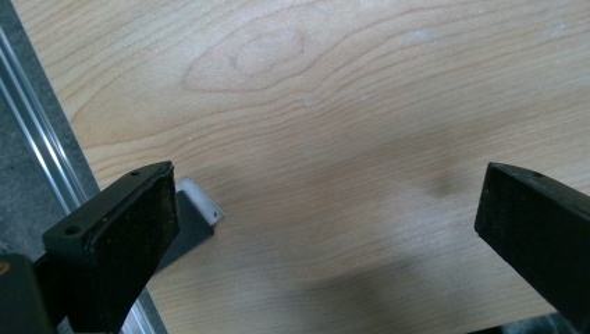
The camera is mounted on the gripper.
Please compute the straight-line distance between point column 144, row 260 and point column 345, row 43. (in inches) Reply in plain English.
The distance is about 3 inches.
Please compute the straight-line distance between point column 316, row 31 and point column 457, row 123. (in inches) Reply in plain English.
The distance is about 2 inches.
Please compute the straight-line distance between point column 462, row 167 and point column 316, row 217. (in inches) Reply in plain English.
The distance is about 2 inches.
